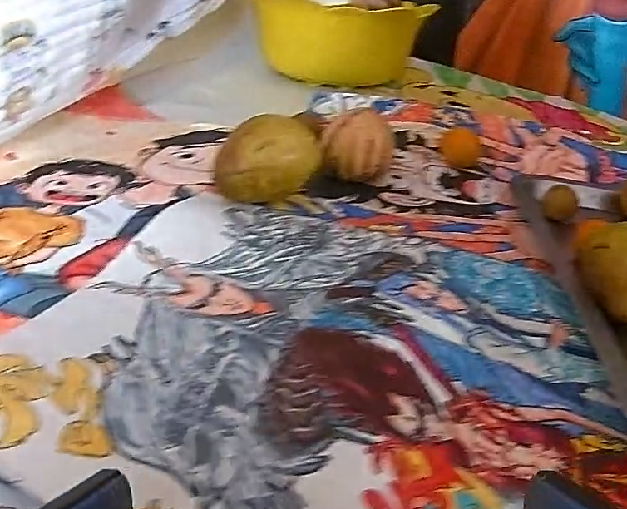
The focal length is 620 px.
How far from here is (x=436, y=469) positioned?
0.625 feet

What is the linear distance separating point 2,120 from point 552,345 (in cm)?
33.9

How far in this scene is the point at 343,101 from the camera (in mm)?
587

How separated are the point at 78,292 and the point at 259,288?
8.5 centimetres

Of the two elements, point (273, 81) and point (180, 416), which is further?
point (273, 81)

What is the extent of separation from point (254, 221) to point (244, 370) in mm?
137

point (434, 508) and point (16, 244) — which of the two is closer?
point (434, 508)

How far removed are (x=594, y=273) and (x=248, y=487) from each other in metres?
0.208

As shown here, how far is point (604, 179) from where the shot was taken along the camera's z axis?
1.606ft

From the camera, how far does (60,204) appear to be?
14.02 inches

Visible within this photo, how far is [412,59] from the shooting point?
0.778m

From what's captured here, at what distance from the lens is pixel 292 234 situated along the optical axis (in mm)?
336

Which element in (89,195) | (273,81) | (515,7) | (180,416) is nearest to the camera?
(180,416)

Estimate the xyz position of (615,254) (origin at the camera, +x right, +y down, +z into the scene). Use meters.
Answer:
(0.149, -0.003, 0.279)

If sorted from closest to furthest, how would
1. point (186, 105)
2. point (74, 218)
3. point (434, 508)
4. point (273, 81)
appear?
point (434, 508) < point (74, 218) < point (186, 105) < point (273, 81)

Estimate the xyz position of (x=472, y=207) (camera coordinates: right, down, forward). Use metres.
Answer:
(0.109, -0.034, 0.417)

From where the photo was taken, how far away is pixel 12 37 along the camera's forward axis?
32.1 centimetres

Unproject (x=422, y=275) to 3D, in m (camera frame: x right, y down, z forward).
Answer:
(0.055, 0.010, 0.309)

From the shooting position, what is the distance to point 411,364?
236mm

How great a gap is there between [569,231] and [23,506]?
364 mm

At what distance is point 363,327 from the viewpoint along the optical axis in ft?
0.845

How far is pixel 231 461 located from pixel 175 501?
0.96 inches

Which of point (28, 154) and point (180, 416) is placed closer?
point (180, 416)
